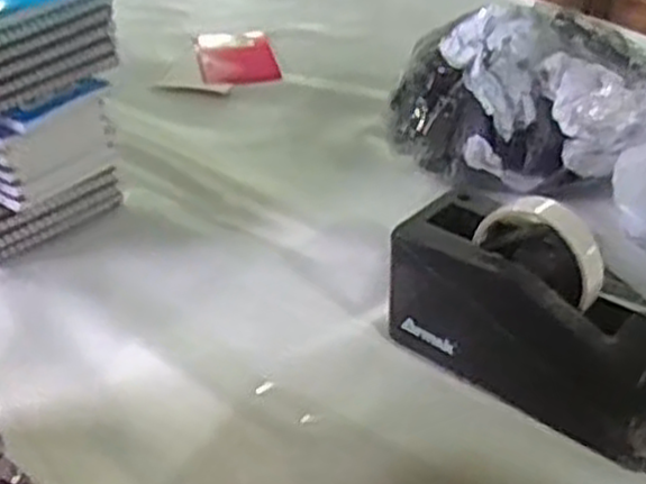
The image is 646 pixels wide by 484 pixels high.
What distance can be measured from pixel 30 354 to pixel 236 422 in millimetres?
151

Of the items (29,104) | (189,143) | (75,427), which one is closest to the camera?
(75,427)

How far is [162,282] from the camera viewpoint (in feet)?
2.074

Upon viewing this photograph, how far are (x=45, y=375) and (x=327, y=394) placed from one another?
6.97 inches

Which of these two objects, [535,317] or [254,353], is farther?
[254,353]

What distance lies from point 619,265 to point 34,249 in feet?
1.456

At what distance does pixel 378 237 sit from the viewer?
65.9 cm

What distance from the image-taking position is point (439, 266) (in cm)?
51.6

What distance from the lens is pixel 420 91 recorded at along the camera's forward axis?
0.669 metres

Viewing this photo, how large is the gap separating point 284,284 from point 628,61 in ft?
1.069

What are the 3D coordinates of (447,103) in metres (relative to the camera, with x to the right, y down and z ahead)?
(0.099, -0.106, 0.675)

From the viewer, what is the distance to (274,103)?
0.866 meters

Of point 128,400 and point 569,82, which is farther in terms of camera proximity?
point 569,82

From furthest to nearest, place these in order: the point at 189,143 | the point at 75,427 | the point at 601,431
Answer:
1. the point at 189,143
2. the point at 75,427
3. the point at 601,431

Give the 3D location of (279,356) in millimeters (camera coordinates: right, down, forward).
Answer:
(-27, 75, 564)

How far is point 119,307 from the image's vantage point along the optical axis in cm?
61.5

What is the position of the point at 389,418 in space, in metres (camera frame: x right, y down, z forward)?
(0.041, 0.107, 0.518)

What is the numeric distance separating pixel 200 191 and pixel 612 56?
1.135ft

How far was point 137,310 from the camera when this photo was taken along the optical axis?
2.000 ft

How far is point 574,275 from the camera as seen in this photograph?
49.0 centimetres

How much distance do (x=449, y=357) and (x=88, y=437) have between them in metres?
0.222

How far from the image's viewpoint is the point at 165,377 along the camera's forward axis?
0.558 metres

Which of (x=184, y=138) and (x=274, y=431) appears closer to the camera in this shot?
(x=274, y=431)
